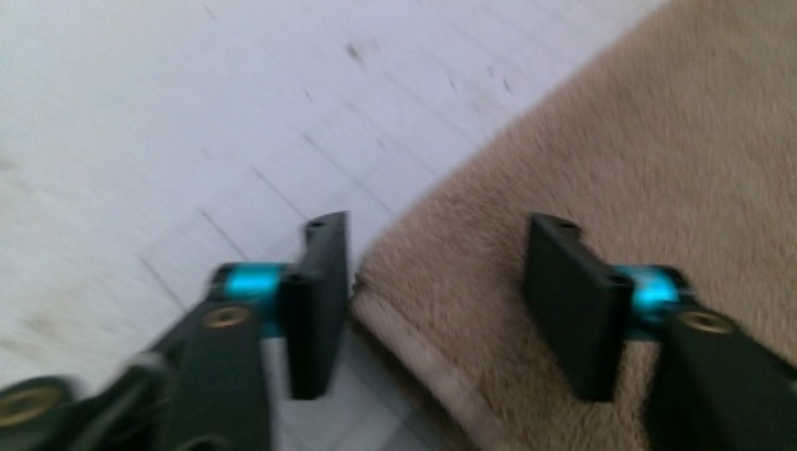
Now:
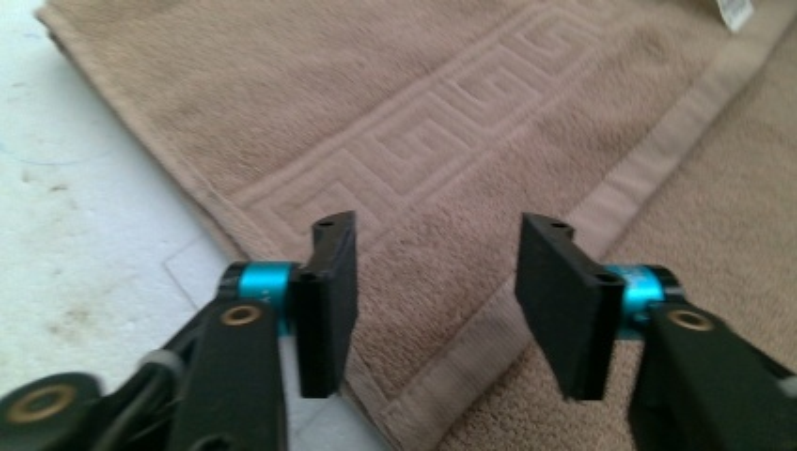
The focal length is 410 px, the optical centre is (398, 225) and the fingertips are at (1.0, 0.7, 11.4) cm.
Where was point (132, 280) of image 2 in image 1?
[104, 279]
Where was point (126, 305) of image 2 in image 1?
[98, 308]
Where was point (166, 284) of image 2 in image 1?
[145, 282]
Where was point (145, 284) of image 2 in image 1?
[120, 283]
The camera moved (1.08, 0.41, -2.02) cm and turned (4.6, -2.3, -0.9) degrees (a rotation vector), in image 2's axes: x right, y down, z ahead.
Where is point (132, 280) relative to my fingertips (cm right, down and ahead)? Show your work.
Match in image 1: (104, 279)
Lens distortion: small
Corrected for the turn = (104, 279) rotated by (-4.6, 2.3, 0.9) degrees = (124, 306)
Disparity in y = 306 - 280 = 26 px
Pixels from centre = 306 - 225 = 81 px
Depth = (focal length * move down - pixels from centre * move ahead) / disparity = (410 * 0.41 - 81 * (-2.02)) / 26 = (168.1 - (-163.62)) / 26 = 331.72 / 26 = 12.8 cm
Right of the camera = (x - centre x) * depth / focal length = (132 - 398) * 12.8 / 410 = -8.3 cm
Down from the camera = (y - centre y) * depth / focal length = (280 - 225) * 12.8 / 410 = 1.7 cm
Offset = (right, down, depth) - fingertips = (-8.3, 1.7, 12.8) - (1.0, 0.7, 11.4) = (-9.3, 1.0, 1.4) cm
Is that point where the fingertips would close? no
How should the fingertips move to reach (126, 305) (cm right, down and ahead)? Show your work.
Match in image 1: (98, 308)
Lens distortion: small
Corrected for the turn = (98, 308) rotated by (-4.6, 2.3, 0.9) degrees = (116, 335)
Disparity in y = 335 - 305 = 30 px
Pixels from centre = 335 - 225 = 110 px
Depth = (focal length * move down - pixels from centre * move ahead) / disparity = (410 * 0.41 - 110 * (-2.02)) / 30 = (168.1 - (-222.2)) / 30 = 390.3 / 30 = 13.0 cm
Right of the camera = (x - centre x) * depth / focal length = (126 - 398) * 13.0 / 410 = -8.6 cm
Down from the camera = (y - centre y) * depth / focal length = (305 - 225) * 13.0 / 410 = 2.5 cm
Offset = (right, down, depth) - fingertips = (-8.6, 2.5, 13.0) - (1.0, 0.7, 11.4) = (-9.6, 1.8, 1.6) cm
Is that point where the fingertips would close? no
